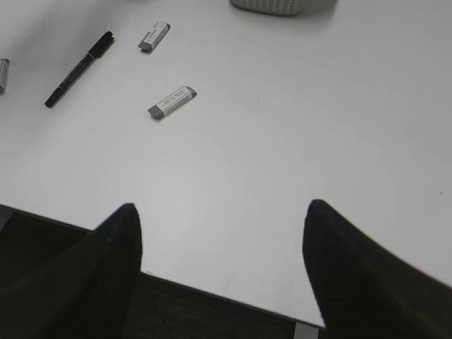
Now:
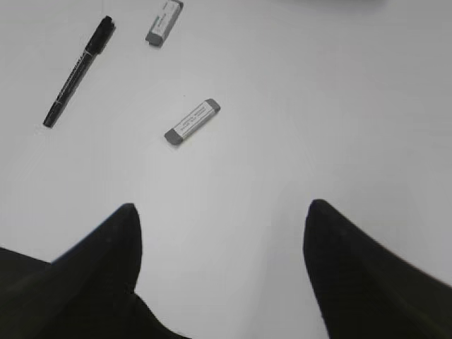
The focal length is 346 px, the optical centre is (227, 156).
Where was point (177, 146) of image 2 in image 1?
[159, 120]
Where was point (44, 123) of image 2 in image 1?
[46, 104]
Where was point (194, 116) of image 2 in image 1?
[174, 96]
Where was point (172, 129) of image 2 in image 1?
[155, 105]
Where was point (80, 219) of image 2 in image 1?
[67, 175]
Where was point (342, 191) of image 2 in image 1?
[301, 152]
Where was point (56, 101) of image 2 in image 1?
[59, 87]
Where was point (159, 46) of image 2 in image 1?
[149, 53]
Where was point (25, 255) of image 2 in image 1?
[11, 206]
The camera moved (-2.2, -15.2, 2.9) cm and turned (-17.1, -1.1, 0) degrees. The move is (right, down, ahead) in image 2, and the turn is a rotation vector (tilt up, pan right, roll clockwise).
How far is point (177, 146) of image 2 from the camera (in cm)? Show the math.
Match in image 1: (159, 120)
Lens distortion: small
Corrected for the turn = (159, 120) rotated by (17.1, 1.1, 0) degrees = (161, 9)
Disparity in y = 9 - 146 = -137 px
Pixels from centre = 9 - 156 = -147 px
Depth = (focal length × move down - pixels from centre × move ahead) / disparity = (346 × (-15.2) - (-147) × 2.9) / (-137) = (-5259.2 - (-426.3)) / (-137) = -4832.9 / (-137) = 35.3 cm
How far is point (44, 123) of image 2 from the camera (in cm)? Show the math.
Match in image 1: (46, 104)
Lens distortion: small
Corrected for the turn = (46, 104) rotated by (17.1, 1.1, 0) degrees = (38, -9)
Disparity in y = -9 - 123 = -132 px
Pixels from centre = -9 - 156 = -165 px
Depth = (focal length × move down - pixels from centre × move ahead) / disparity = (346 × (-15.2) - (-165) × 2.9) / (-132) = (-5259.2 - (-478.5)) / (-132) = -4780.7 / (-132) = 36.2 cm
